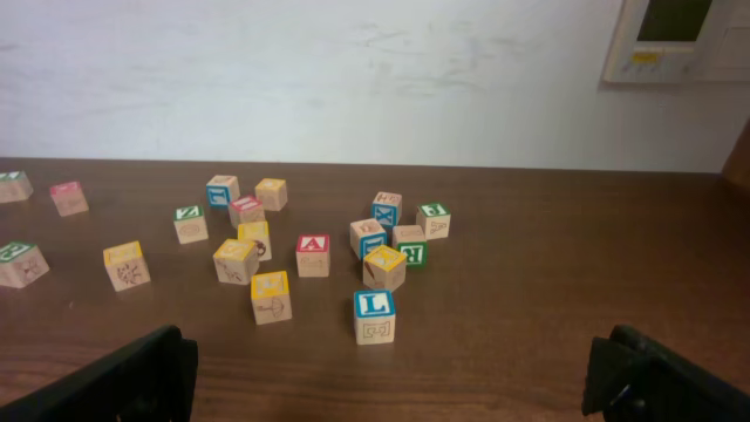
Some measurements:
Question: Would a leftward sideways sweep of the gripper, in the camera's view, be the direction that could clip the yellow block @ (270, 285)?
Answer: yes

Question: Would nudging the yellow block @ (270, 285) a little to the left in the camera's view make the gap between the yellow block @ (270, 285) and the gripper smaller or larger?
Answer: larger

